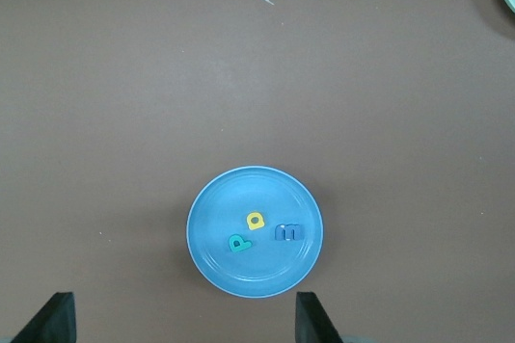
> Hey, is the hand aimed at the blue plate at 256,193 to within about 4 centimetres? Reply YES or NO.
NO
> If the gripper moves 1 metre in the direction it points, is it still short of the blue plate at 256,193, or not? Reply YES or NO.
NO
